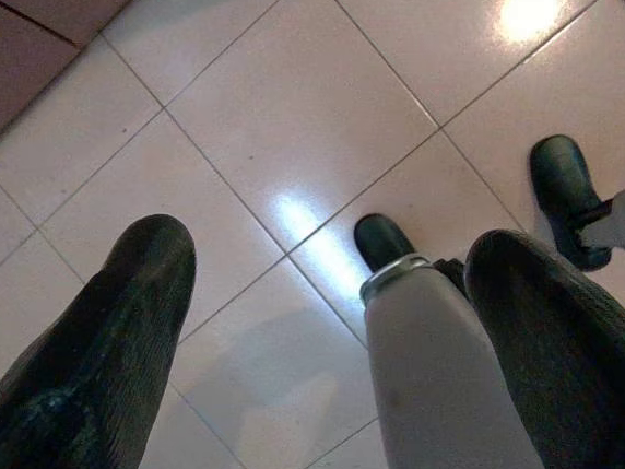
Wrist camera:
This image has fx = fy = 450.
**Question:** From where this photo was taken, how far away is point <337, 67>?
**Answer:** 62 centimetres

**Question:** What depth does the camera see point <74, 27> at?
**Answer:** 56 centimetres

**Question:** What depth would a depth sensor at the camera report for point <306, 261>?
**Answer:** 68 centimetres

